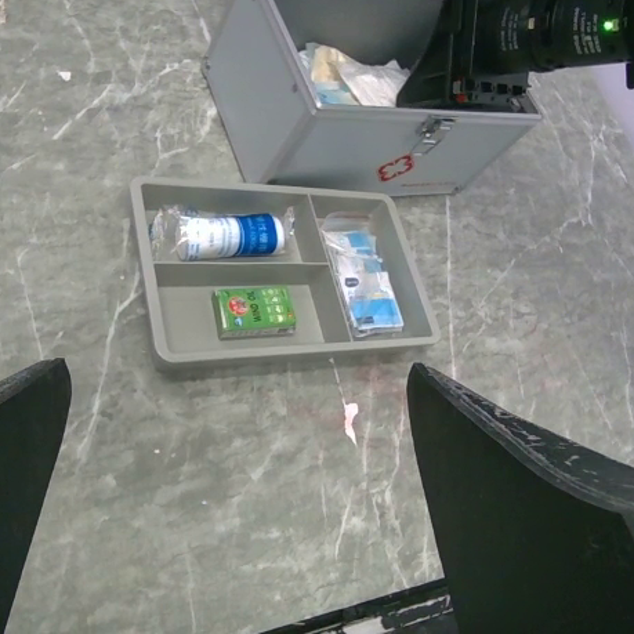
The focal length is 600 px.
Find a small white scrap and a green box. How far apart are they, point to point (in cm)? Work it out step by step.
Small white scrap: at (350, 406), depth ≈ 45.6 cm
Green box: at (252, 310), depth ≈ 43.3 cm
Offset across the image ≈ 10.5 cm
Depth offset = 45.6 − 43.3 = 2.3 cm
Distance = √(offset across the image² + depth offset²) = √(10.5² + 2.3²) = 10.7 cm
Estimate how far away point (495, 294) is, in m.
0.581
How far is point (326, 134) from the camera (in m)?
0.442
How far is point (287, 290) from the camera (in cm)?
45.6
